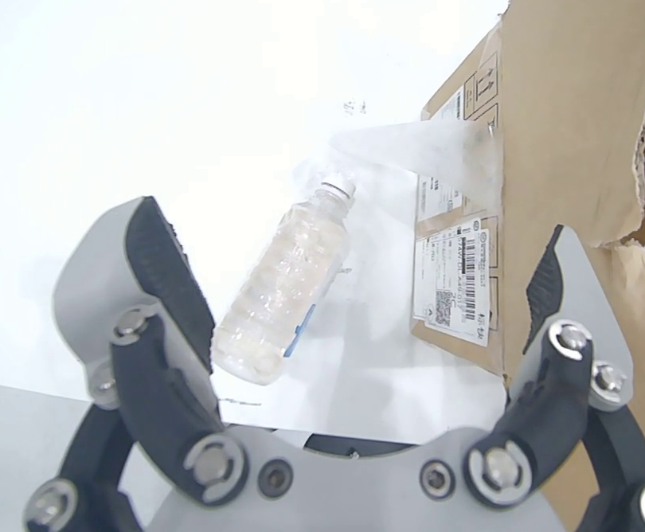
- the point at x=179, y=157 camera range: 35.1 cm
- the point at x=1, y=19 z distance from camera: 32.9 cm
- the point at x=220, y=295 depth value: 35.8 cm
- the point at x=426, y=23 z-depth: 38.1 cm
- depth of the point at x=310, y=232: 32.0 cm
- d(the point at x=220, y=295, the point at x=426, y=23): 36.0 cm
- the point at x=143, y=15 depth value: 34.5 cm
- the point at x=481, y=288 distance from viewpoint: 23.5 cm
